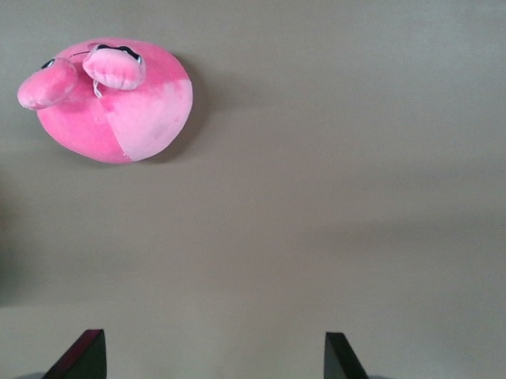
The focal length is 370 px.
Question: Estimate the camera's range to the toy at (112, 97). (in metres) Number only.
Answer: 0.388

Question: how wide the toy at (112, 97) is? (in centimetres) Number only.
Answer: 16.5

